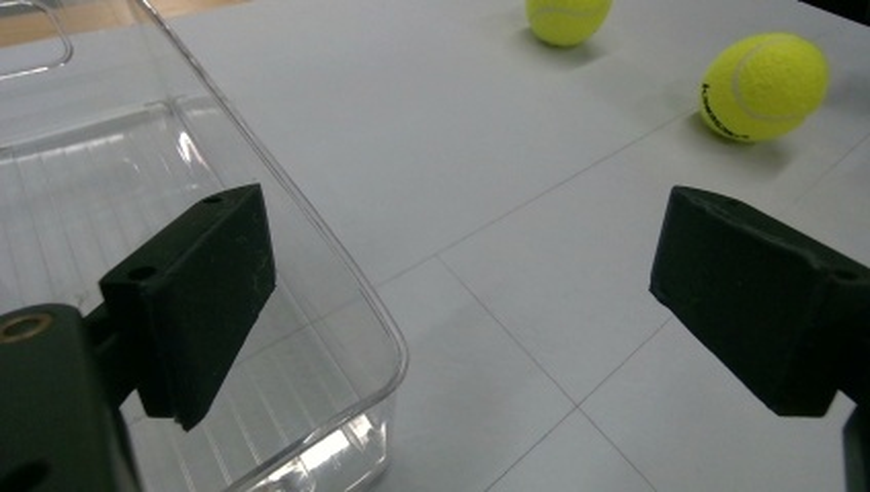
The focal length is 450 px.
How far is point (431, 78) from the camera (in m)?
0.314
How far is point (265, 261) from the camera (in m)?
0.095
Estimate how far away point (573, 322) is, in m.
0.198
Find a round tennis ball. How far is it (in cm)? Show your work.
Position in the image: (766, 78)
Edges: (764, 35), (764, 138)
Size in pixels = 138 − 35 = 103 px
Physical size ≈ 6.1 cm
Depth = focal length × physical size ÷ size in pixels = 450 × 6.1 ÷ 103 = 26.7 cm
